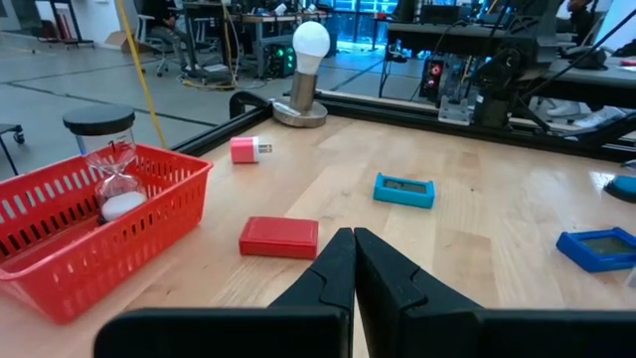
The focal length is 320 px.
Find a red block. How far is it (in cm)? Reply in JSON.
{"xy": [274, 237], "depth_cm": 25.4}
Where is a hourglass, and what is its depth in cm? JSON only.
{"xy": [100, 123], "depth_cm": 22.7}
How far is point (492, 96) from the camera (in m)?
0.506
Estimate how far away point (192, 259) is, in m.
0.249
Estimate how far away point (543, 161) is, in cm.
45.0
